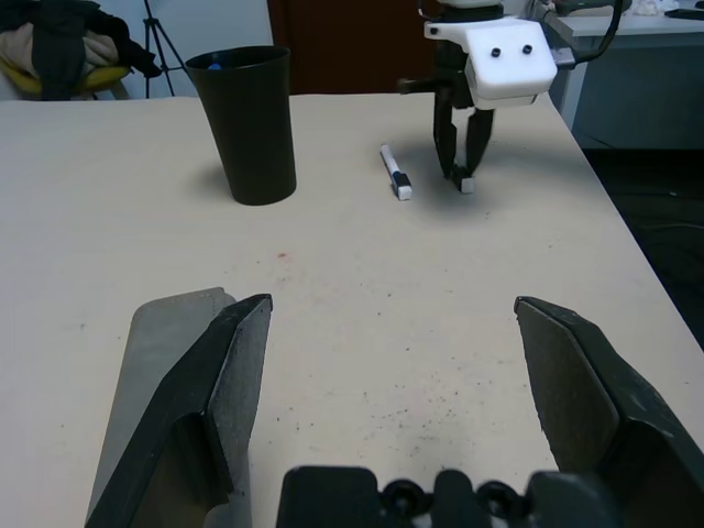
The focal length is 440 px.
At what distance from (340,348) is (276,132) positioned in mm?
196

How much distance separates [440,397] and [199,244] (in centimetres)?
22.1

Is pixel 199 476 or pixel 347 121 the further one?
pixel 347 121

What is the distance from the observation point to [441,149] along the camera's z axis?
36.2cm

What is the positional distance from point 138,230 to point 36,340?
124 millimetres

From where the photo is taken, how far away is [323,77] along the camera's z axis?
5.729 feet

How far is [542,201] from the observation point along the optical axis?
1.145 feet

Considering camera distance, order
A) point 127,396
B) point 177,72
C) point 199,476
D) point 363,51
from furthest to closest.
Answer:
1. point 177,72
2. point 363,51
3. point 127,396
4. point 199,476

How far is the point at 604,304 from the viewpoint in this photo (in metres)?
0.250

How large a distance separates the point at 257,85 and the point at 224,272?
5.48 inches

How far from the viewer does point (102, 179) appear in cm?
44.7

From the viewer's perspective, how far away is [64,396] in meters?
0.224

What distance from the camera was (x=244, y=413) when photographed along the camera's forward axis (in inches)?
3.76

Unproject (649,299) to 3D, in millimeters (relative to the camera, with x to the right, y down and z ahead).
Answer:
(172, 18, 250)

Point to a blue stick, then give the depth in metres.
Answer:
(395, 172), 0.389 metres

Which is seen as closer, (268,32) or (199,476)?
(199,476)

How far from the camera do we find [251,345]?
10.6 centimetres

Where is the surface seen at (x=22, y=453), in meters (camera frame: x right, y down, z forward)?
(-0.157, 0.087, 0.198)
